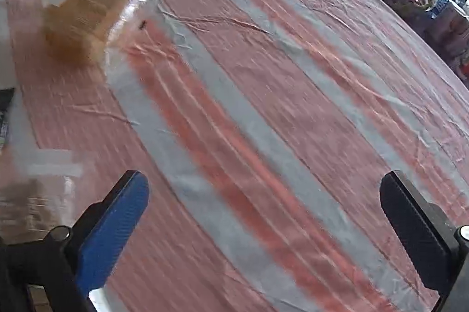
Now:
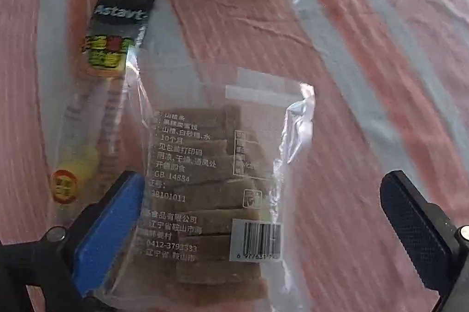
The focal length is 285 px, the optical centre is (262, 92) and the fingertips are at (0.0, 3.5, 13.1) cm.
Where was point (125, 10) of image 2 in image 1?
out of view
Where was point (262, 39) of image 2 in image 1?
[87, 121]
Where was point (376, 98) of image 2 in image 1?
[186, 155]
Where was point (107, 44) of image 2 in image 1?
out of view
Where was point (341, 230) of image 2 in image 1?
[162, 271]
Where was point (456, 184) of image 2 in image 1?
[287, 219]
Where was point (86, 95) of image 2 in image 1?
out of view
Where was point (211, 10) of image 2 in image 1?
[49, 102]
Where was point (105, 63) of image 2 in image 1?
out of view
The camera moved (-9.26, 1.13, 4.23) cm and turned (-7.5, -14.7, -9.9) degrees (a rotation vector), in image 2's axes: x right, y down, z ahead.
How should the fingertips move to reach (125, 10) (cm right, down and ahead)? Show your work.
Match in image 1: out of view, so can't triangulate
Depth ≈ 17.3 cm
Right of the camera ≈ -9.4 cm
Down from the camera ≈ -5.6 cm
Offset = (right, down, depth) - fingertips = (-9.4, -5.6, 17.3) - (0.0, 3.5, 13.1) = (-9.4, -9.1, 4.2) cm
Between the fingers? no
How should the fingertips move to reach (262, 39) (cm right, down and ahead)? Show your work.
Match in image 1: (87, 121)
Lens distortion: too large to triangulate
Depth ≈ 19.7 cm
Right of the camera = (x - centre x) * depth / focal length = (262 - 262) * 19.7 / 285 = 0.0 cm
Down from the camera = (y - centre y) * depth / focal length = (39 - 92) * 19.7 / 285 = -3.7 cm
Offset = (right, down, depth) - fingertips = (0.0, -3.7, 19.7) - (0.0, 3.5, 13.1) = (0.0, -7.2, 6.6) cm
Between the fingers? no
